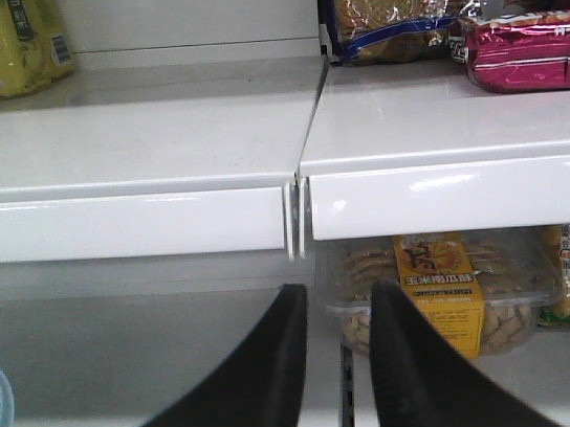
**The yellow label at pixel (436,273) sideways from the fingers: how far?
A. right 10.4 centimetres B. left 10.4 centimetres**
A.

**Forward gap along the tool axis between gripper tips and the yellow label at pixel (436,273)?
A. 35.5 centimetres B. 50.6 centimetres**
A.

